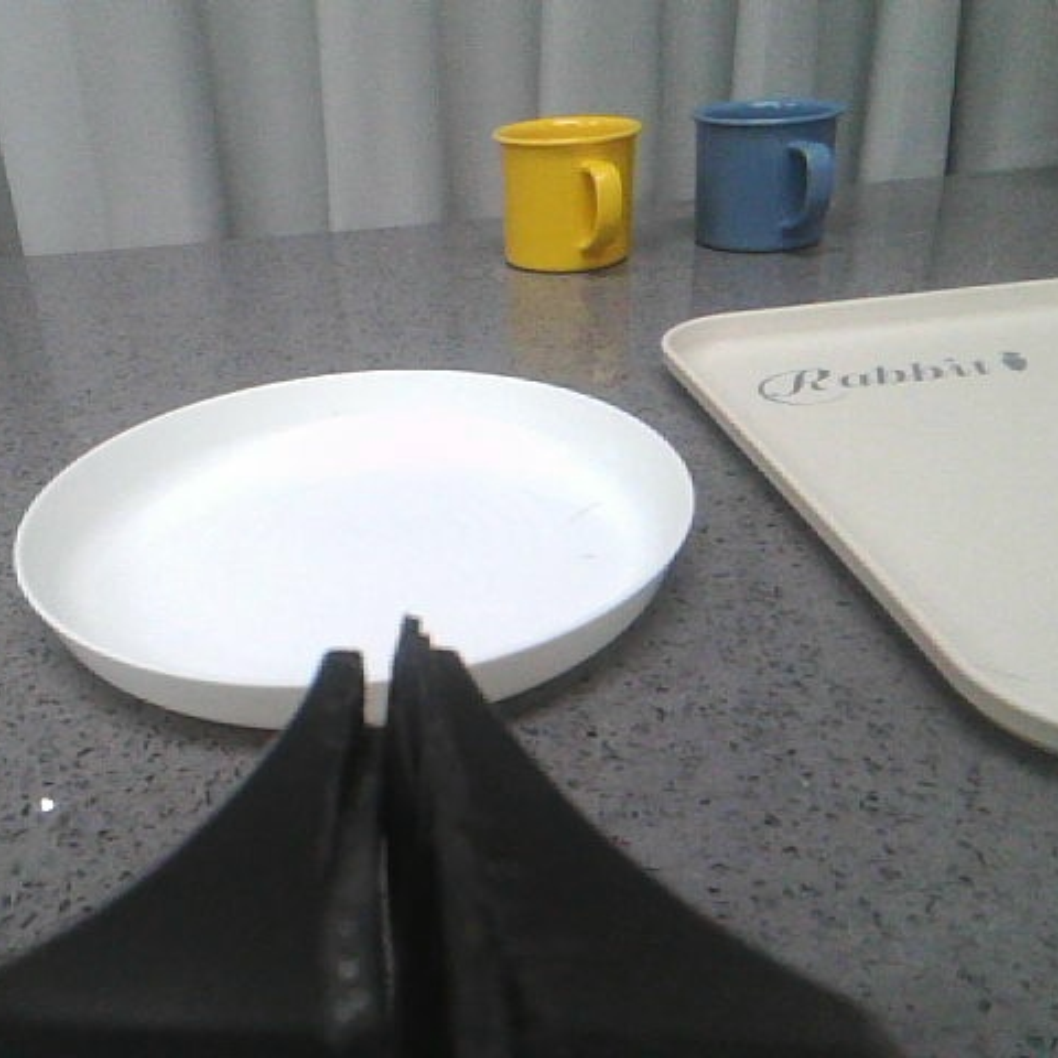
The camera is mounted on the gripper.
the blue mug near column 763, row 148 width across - 7 cm.
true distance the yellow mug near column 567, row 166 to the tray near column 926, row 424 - 25 cm.
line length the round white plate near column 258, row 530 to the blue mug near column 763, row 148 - 37 cm.
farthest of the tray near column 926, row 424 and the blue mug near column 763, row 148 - The blue mug.
